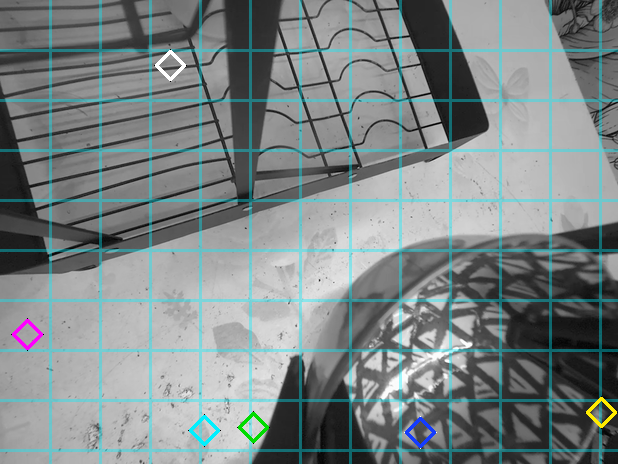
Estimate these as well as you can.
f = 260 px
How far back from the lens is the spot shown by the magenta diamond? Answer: around 0.213 metres
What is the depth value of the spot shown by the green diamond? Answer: around 0.244 metres
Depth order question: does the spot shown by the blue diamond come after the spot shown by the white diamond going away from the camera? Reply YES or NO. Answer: NO
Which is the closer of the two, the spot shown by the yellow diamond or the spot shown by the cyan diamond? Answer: the spot shown by the yellow diamond
